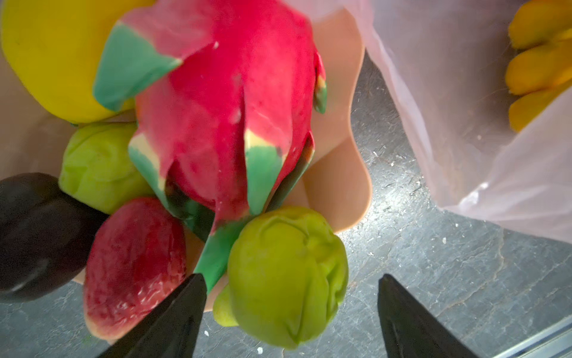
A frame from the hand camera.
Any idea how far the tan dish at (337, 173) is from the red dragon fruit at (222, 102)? 89 millimetres
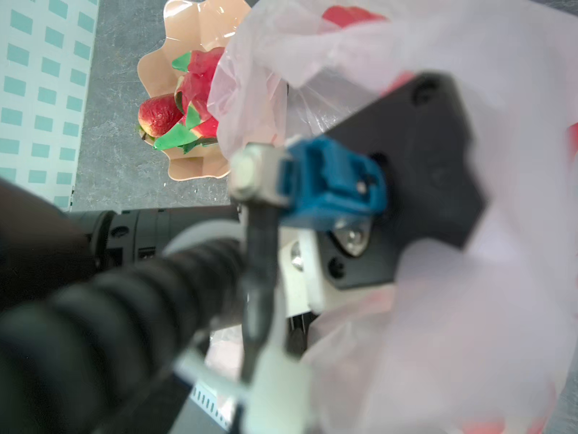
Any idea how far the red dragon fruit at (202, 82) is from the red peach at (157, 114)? 111 millimetres
